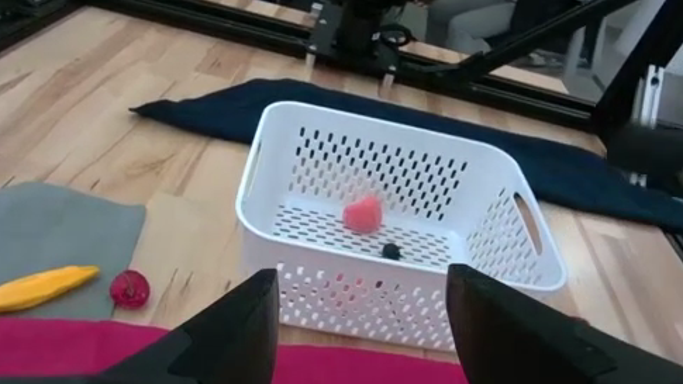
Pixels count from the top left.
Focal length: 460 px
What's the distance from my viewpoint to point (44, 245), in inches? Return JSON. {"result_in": 11.2}
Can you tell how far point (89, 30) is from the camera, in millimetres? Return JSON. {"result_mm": 542}
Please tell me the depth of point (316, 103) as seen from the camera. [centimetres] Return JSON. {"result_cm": 51.3}
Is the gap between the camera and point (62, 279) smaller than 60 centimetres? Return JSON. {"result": true}
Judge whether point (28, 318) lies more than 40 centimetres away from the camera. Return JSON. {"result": false}
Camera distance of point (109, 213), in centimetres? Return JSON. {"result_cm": 32.1}
